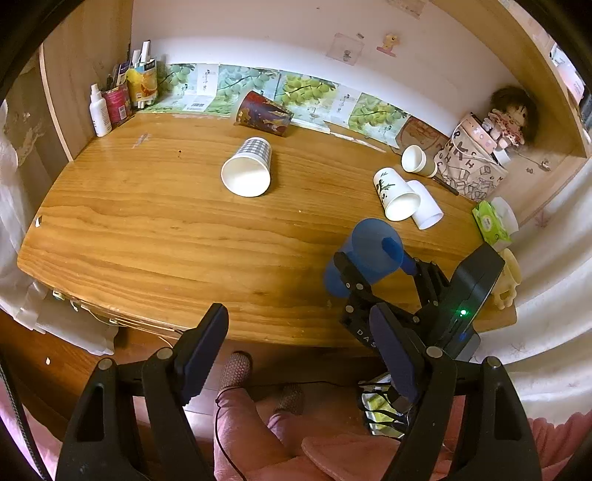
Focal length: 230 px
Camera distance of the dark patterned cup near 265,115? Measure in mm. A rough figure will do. 383mm
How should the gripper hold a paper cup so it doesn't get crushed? Gently, with a light squeeze
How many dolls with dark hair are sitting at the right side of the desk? There is one doll.
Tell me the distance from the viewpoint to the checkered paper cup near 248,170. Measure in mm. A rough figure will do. 302mm
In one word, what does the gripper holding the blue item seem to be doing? Grasping
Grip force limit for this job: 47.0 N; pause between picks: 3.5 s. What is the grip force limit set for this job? 47.0 N
